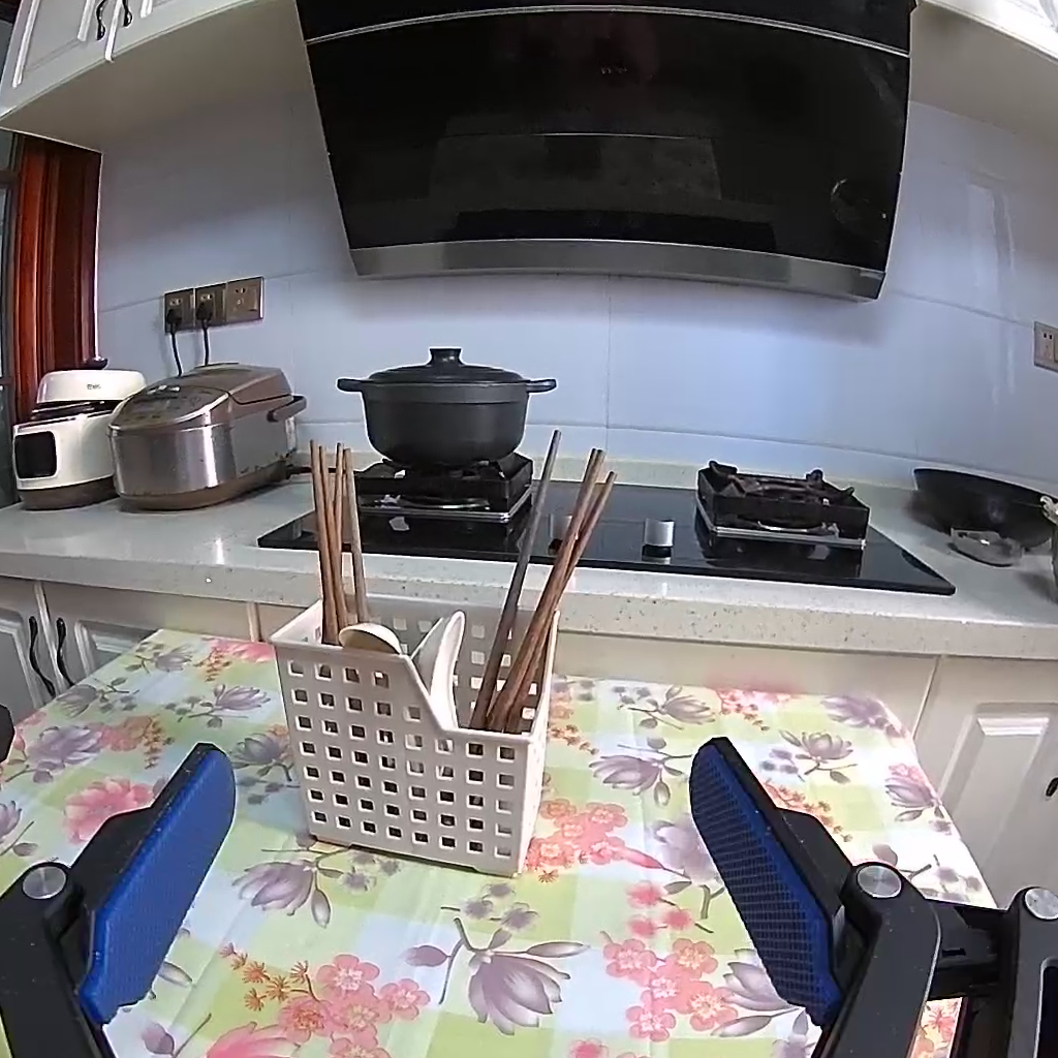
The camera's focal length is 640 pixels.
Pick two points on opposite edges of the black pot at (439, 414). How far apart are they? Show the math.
Physical size ≈ 26.0 cm
Edge pixels: (367, 425), (555, 384)
Apparent size = sqrt((555 - 367)^2 + (425 - 384)^2) = 192 px
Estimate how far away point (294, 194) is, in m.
1.070
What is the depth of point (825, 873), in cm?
7.8
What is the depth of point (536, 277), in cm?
103.5
